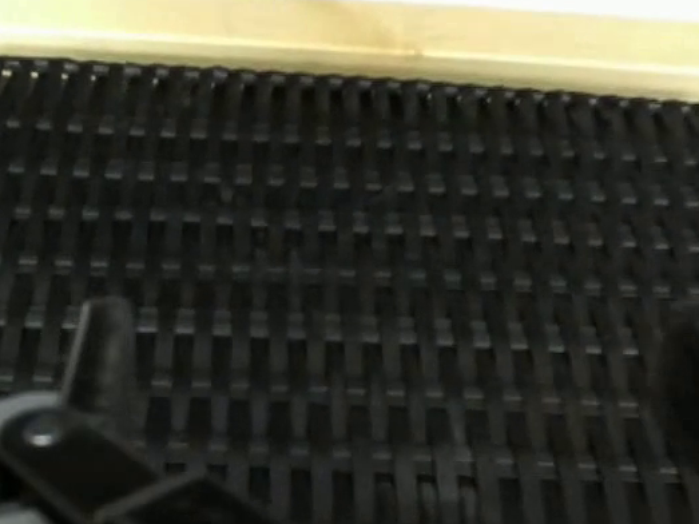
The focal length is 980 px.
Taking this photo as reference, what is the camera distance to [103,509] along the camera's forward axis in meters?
0.095

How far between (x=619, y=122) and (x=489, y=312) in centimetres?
11.3

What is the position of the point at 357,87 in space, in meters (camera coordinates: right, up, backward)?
(0.002, 0.063, -0.354)

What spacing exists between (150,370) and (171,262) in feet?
0.130

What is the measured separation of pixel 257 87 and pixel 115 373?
22.7cm

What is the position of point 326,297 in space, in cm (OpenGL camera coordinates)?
(-0.7, -1.0, -28.3)

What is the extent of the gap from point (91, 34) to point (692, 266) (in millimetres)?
230

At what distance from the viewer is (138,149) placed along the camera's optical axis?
12.39 inches

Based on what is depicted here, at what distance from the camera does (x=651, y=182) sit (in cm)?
34.2

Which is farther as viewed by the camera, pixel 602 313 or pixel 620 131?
pixel 620 131

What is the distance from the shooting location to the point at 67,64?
1.111 ft

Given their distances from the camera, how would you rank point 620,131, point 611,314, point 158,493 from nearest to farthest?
1. point 158,493
2. point 611,314
3. point 620,131

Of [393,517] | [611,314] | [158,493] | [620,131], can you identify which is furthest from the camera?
[620,131]

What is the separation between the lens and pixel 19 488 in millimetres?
106

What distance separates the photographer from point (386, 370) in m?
0.269

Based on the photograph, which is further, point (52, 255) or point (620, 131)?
point (620, 131)

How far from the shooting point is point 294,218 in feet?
0.994

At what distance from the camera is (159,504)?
0.094 metres

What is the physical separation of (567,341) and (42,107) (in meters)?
0.185

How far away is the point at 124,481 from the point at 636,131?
296 millimetres

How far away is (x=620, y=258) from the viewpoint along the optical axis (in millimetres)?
315

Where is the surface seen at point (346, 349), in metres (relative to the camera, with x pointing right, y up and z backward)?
(-0.001, -0.024, -0.271)

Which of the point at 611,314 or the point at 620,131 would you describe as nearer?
the point at 611,314
